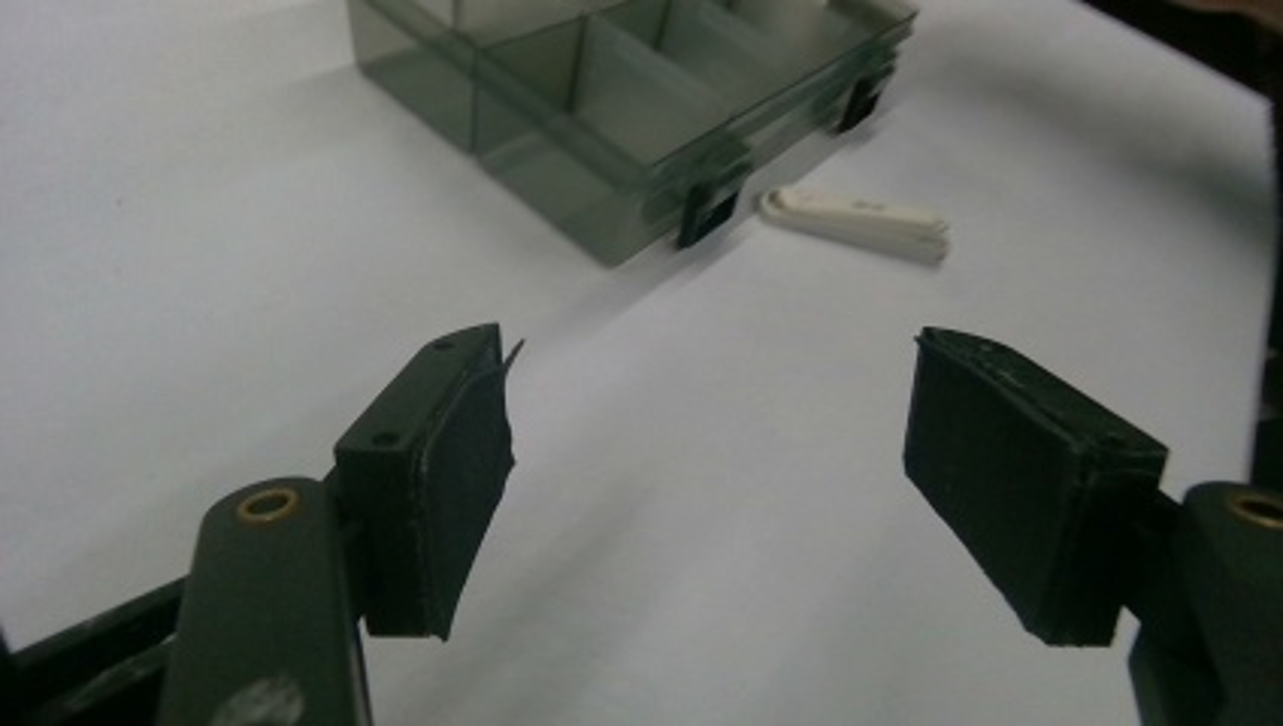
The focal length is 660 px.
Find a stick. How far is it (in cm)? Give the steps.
Position in the image: (854, 222)
Opposite edges: (762, 196), (950, 243)
Span in the image = √((950 − 762)² + (243 − 196)²) = 194 px
True span ≈ 7.2 cm
Distance from the camera = focal length × true span / span in the image = 660 × 7.2 / 194 = 24.5 cm
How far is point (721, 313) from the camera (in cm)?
20.9
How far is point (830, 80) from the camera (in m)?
0.24
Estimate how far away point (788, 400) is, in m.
0.20
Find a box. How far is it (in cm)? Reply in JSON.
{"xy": [606, 104], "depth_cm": 23.0}
